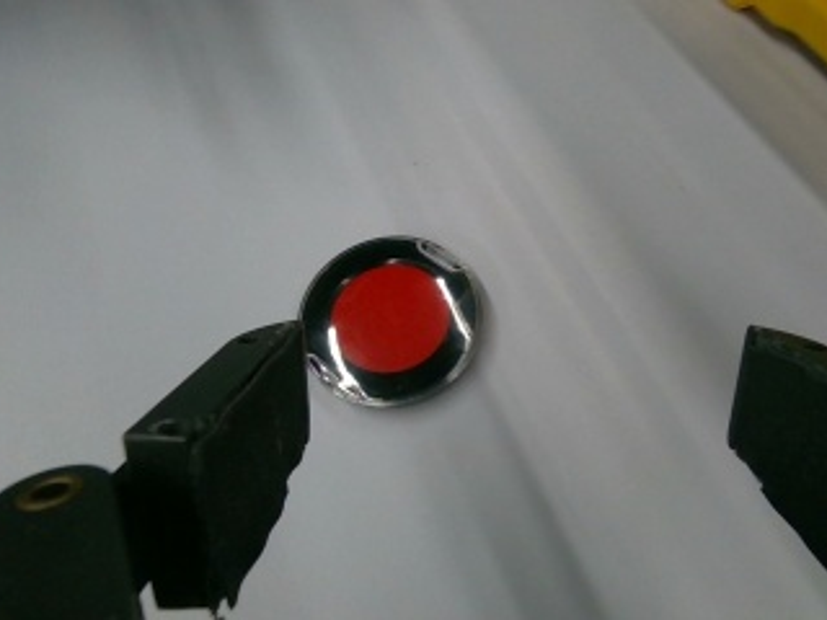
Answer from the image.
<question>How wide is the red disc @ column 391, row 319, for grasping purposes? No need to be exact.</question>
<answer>4cm.</answer>
